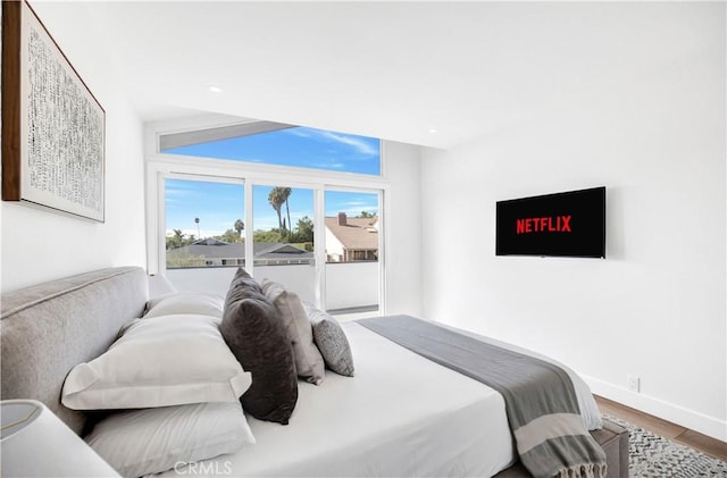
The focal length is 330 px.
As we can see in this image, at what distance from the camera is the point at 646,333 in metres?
2.49

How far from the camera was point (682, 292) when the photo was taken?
231 cm

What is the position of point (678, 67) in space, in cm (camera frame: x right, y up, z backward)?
(221, 120, -231)

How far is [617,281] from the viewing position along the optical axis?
8.71 feet

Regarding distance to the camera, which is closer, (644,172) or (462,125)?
(644,172)

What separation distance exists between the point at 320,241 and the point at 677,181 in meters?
3.39

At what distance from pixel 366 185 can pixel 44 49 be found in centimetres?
351

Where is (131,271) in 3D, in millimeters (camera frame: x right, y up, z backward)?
(-1263, -179, -1794)

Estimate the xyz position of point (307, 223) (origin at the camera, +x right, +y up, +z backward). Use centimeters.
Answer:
(-71, 20, -418)

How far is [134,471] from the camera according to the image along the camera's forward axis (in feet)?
2.84

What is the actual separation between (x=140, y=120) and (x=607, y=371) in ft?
15.7

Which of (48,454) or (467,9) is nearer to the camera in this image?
(48,454)

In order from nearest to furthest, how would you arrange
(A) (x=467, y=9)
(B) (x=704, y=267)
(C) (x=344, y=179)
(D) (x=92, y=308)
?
(D) (x=92, y=308) < (A) (x=467, y=9) < (B) (x=704, y=267) < (C) (x=344, y=179)

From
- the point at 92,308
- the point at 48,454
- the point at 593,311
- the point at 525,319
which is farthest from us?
the point at 525,319

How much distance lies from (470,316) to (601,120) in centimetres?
240

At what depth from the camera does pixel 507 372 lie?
158 centimetres

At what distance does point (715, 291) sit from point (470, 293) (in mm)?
2137

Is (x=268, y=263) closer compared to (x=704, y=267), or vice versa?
(x=704, y=267)

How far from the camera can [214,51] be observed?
208 cm

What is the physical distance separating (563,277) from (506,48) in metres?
2.06

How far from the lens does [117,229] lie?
2.23 metres

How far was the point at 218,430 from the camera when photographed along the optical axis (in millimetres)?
955

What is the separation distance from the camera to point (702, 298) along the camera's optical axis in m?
2.22
